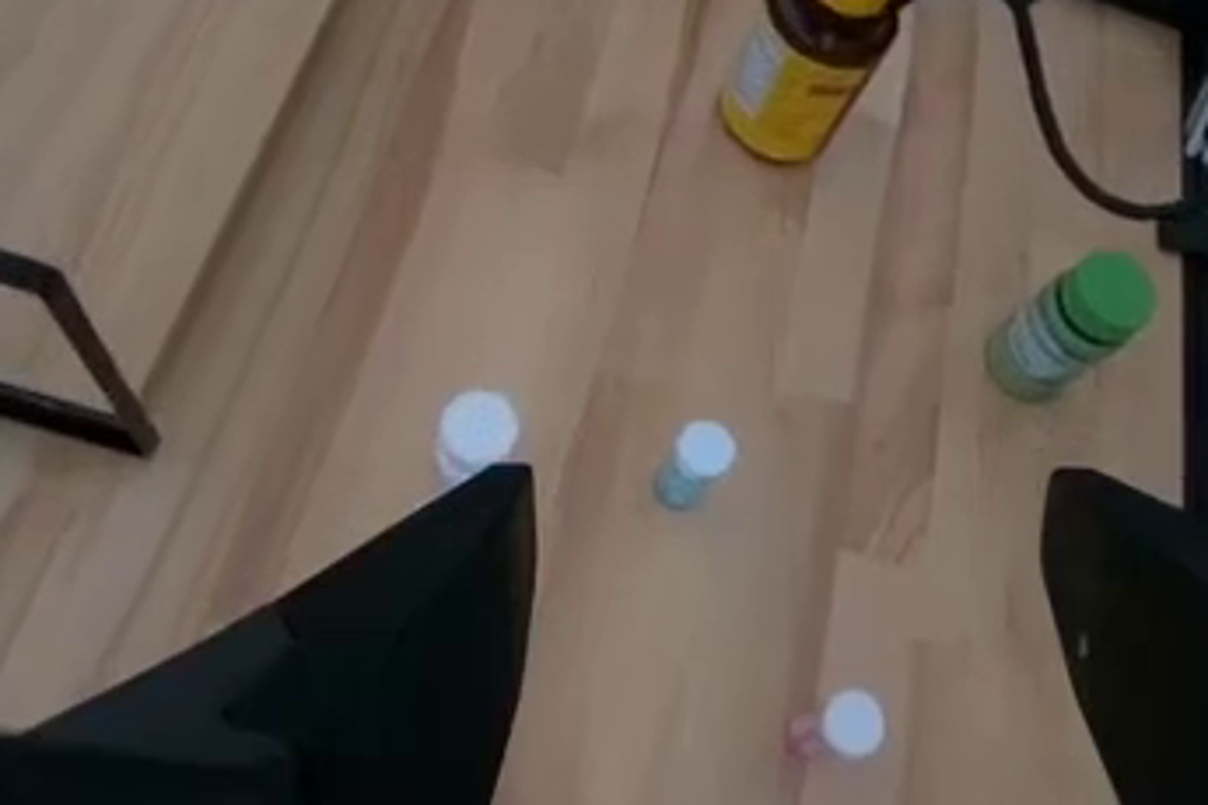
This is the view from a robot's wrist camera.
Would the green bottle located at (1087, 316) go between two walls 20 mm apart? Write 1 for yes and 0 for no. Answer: 0
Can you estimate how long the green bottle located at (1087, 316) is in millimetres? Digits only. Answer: 100
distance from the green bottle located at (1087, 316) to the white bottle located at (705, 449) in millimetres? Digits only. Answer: 204
